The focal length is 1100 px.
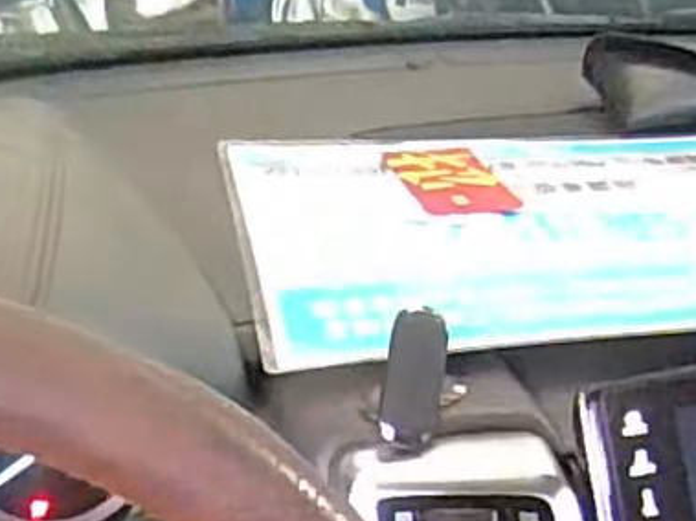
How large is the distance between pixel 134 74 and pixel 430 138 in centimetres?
20.4

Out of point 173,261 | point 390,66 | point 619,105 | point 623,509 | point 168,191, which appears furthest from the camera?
point 390,66

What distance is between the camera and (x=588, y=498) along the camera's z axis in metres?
0.421

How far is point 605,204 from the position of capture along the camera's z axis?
1.906ft

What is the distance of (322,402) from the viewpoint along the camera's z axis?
456 mm

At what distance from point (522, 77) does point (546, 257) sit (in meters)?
0.255

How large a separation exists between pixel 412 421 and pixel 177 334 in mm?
99

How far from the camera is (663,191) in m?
0.599

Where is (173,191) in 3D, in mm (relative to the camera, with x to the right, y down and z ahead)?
(-85, -33, 536)

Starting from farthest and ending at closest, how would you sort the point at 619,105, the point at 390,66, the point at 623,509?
1. the point at 390,66
2. the point at 619,105
3. the point at 623,509

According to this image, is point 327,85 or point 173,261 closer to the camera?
point 173,261

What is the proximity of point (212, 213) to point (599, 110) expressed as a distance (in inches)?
11.42

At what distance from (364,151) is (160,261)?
19.3 cm

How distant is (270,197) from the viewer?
56.5 cm

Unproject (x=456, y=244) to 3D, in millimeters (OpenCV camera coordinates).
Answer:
(53, -8, 538)

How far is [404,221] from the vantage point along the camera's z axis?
553 millimetres

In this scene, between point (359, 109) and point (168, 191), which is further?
point (359, 109)

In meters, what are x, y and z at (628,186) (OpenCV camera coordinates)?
(0.155, -0.041, 0.605)

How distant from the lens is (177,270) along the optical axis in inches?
18.66

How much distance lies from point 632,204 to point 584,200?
0.082 feet

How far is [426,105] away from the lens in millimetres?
714

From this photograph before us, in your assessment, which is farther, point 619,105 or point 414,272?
point 619,105

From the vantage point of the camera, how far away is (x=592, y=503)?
1.378ft
